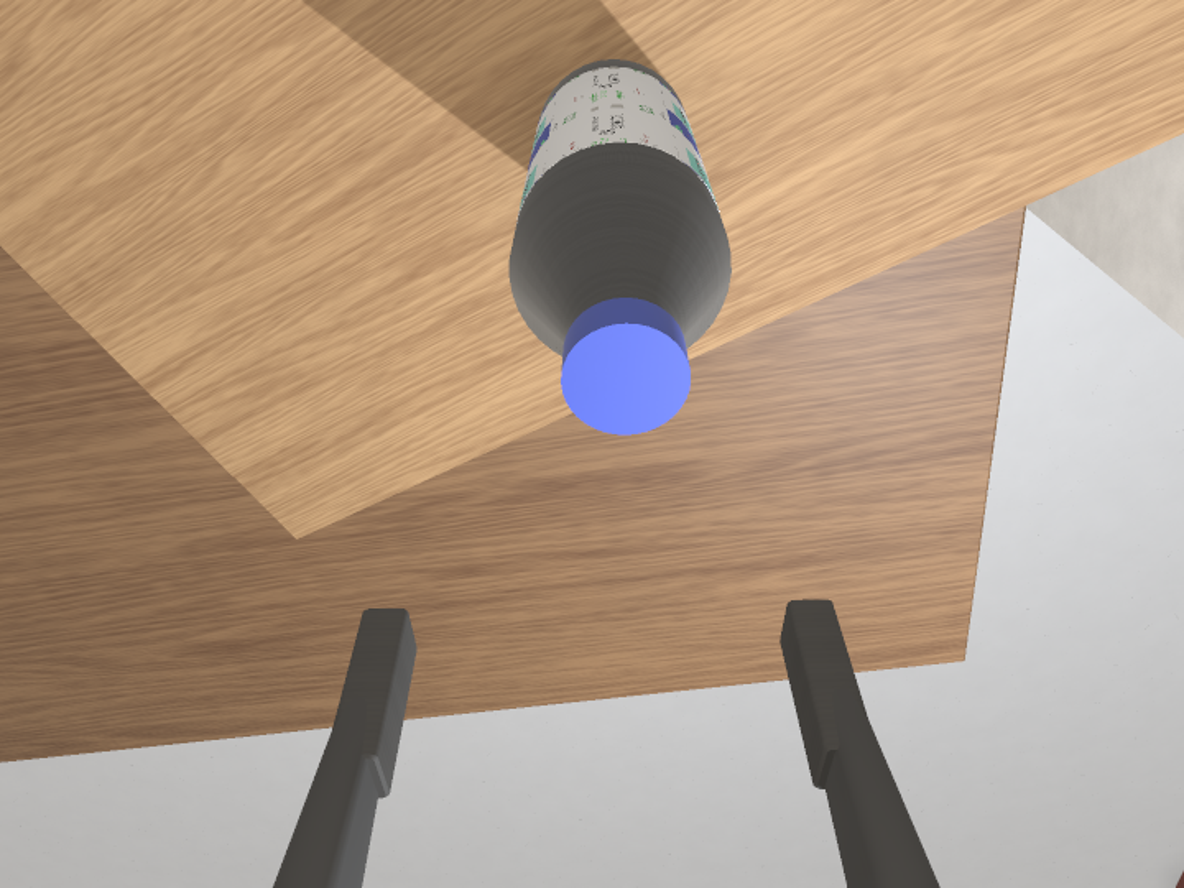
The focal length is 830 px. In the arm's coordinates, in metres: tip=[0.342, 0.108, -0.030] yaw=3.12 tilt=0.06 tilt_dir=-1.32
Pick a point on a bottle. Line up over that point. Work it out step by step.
Bottle: at (619, 245)
Where the gripper would land: (597, 424)
Gap right in the image ≈ 0.005 m
Gap up in the image ≈ 0.031 m
Image right, in the arm's axes = (cos(yaw), sin(yaw)) = (cos(3.12), sin(3.12)) = (-1.000, 0.022)
Image up, in the arm's axes = (-sin(yaw), cos(yaw)) = (-0.022, -1.000)
Move = gap right × image right + gap up × image up = 0.005 × (-1.000, 0.022) + 0.031 × (-0.022, -1.000) = (-0.006, -0.031) m
New position = tip + move = (0.342, 0.108) + (-0.006, -0.031) = (0.336, 0.077) m
Length of the move = √((-0.006)² + (-0.031)²) = 0.032 m
Lined up before the move (within 0.02 m)? 0.032 ≥ 0.02, so no
